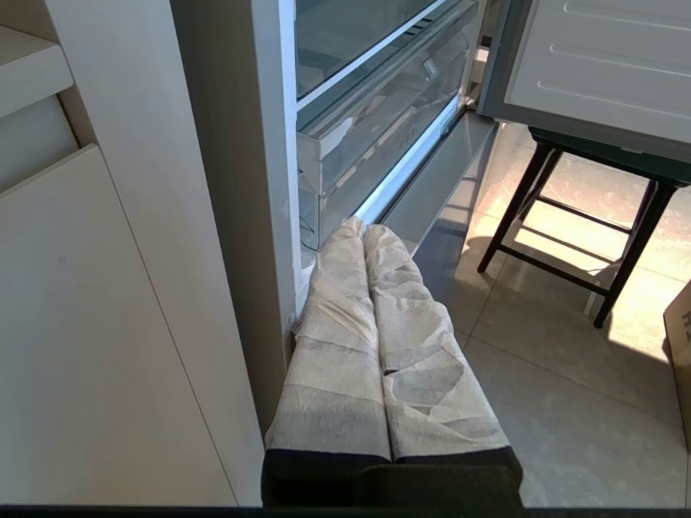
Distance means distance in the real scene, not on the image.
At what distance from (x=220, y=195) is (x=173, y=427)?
0.22 metres

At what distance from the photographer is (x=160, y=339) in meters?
0.37

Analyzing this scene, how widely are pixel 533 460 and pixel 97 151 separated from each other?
1280 mm

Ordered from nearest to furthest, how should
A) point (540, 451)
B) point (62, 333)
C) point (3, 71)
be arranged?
point (3, 71) < point (62, 333) < point (540, 451)

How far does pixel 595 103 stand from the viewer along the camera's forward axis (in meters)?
0.71

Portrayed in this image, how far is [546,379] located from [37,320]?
138.0 centimetres

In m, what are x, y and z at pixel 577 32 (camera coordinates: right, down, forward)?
(0.318, -0.311, 0.660)

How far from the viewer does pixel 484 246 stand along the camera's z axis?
1.73 metres

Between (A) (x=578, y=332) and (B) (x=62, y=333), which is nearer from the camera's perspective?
(B) (x=62, y=333)

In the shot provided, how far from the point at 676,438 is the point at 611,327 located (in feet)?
1.14

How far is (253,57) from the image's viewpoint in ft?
1.07

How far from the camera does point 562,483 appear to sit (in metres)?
1.19

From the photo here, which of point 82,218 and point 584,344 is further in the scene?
point 584,344

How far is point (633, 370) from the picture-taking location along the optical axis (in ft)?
4.59

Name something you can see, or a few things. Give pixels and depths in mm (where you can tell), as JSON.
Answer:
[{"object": "clear drawer", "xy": [380, 108]}, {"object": "dark stool", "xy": [588, 222], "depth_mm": 1808}]

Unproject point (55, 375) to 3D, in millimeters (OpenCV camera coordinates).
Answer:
(-182, 73, 284)

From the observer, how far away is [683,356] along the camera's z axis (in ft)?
4.57

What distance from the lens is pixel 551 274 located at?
4.968 ft
